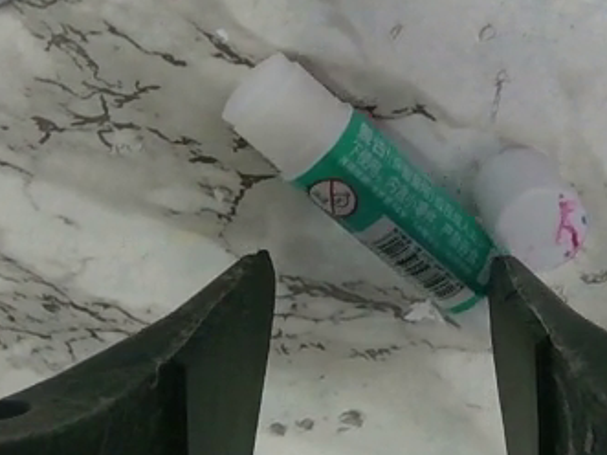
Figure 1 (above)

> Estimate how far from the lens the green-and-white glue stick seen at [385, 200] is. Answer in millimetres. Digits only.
140
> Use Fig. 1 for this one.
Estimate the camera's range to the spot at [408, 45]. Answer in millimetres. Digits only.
143
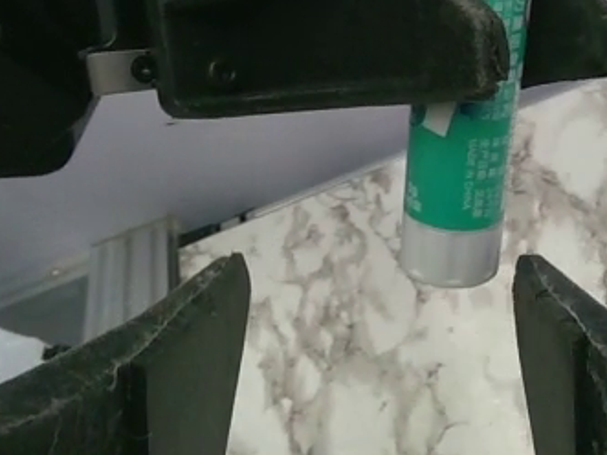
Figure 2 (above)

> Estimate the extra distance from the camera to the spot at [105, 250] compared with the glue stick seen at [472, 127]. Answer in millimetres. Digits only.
721
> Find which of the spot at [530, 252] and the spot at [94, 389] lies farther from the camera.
spot at [530, 252]
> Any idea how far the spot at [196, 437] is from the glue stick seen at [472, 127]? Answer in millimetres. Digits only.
66
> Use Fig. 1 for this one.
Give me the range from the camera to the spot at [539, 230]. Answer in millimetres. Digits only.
140
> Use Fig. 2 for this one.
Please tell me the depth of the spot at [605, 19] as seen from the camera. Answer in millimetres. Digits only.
109
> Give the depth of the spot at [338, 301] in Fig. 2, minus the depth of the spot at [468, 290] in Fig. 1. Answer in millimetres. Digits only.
516
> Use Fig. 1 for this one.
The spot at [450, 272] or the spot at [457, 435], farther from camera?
spot at [457, 435]
